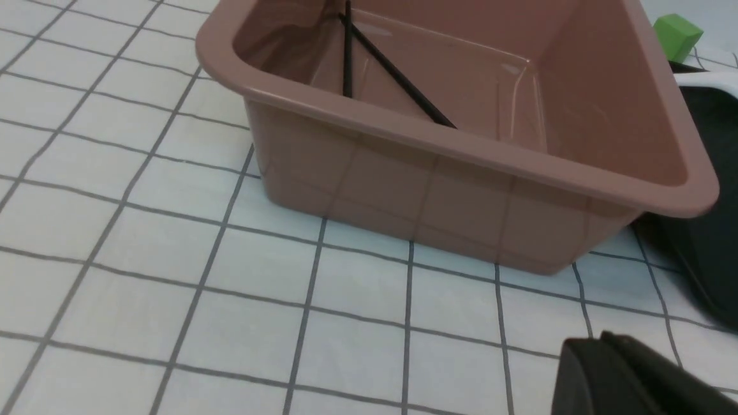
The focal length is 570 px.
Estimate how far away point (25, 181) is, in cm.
27.2
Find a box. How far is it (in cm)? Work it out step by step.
Location: (474, 192)
Edge pixels: (252, 137), (699, 137)
Span in pixels = 699 - 252 = 447 px
Physical span ≈ 20.8 cm
Distance = focal length × physical span / span in pixels = 570 × 20.8 / 447 = 26.5 cm
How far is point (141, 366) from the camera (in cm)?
22.4
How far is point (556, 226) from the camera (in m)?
0.270
